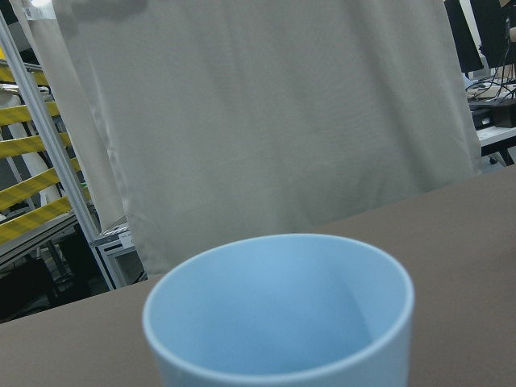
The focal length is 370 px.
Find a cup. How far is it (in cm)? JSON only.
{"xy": [289, 310], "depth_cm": 17.9}
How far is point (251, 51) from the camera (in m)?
1.021
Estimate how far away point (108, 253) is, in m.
1.147
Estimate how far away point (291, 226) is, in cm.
110.6
